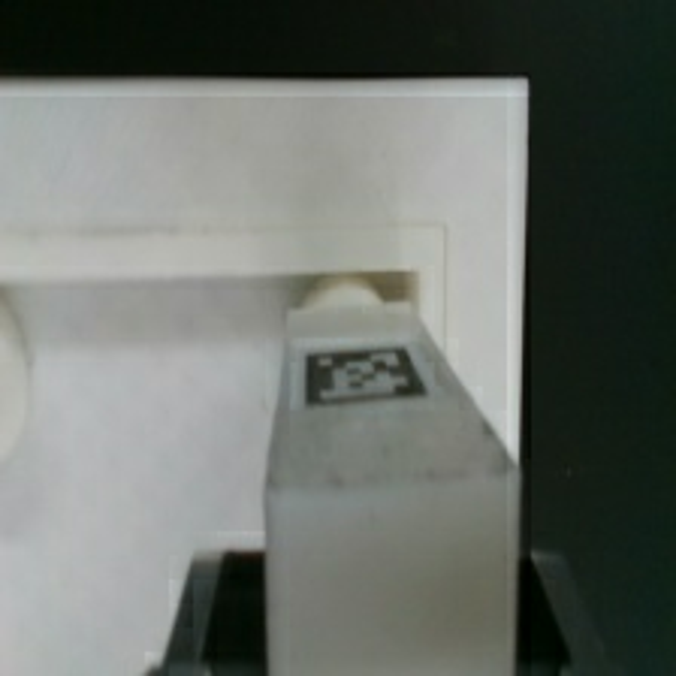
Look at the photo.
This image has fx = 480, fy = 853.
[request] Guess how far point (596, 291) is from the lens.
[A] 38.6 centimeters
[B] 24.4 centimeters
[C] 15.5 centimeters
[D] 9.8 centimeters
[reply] [C] 15.5 centimeters
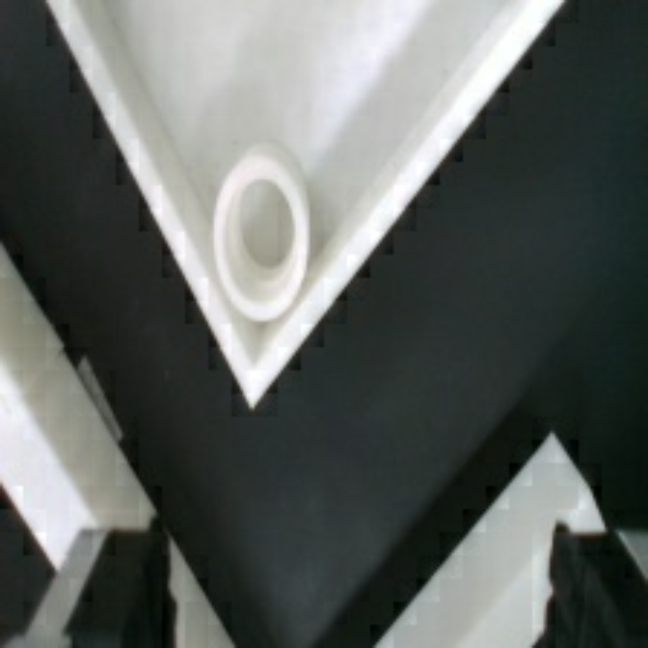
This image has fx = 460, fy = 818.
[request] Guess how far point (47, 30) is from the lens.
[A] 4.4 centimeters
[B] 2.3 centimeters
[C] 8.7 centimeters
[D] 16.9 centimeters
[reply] [D] 16.9 centimeters
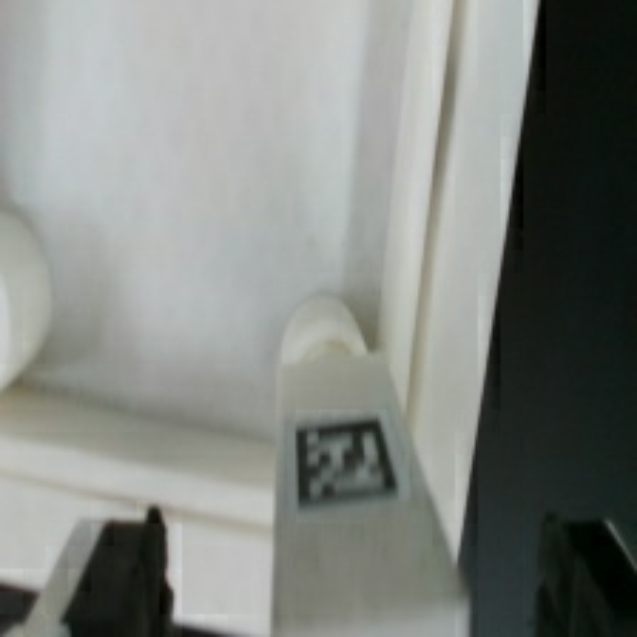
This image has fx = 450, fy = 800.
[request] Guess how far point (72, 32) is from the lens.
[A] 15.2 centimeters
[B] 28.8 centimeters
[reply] [A] 15.2 centimeters
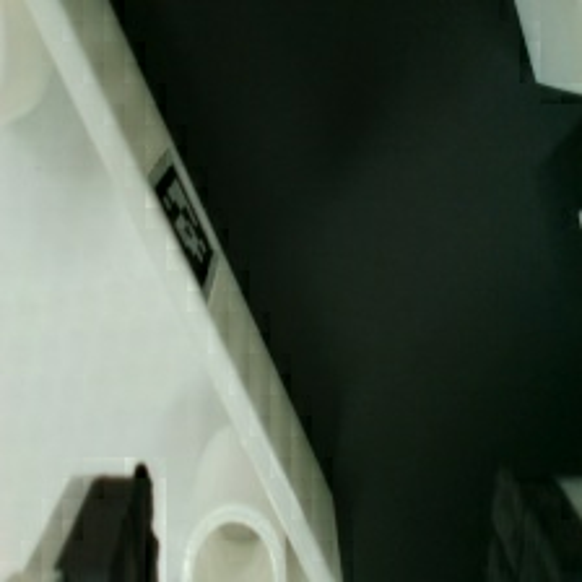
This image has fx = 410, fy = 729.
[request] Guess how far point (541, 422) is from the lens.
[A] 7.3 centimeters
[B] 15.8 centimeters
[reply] [B] 15.8 centimeters
